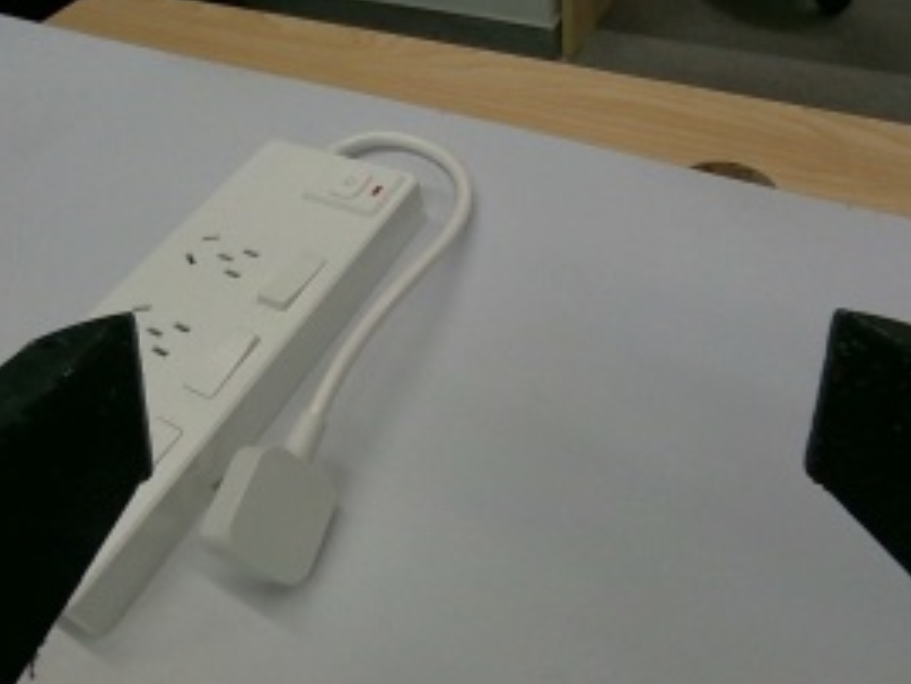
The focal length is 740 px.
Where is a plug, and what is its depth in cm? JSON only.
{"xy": [272, 513], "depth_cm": 22.5}
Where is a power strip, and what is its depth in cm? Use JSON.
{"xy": [245, 292], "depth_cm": 29.5}
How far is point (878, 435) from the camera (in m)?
0.083
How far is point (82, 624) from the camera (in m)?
0.224
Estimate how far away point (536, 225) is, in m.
0.334
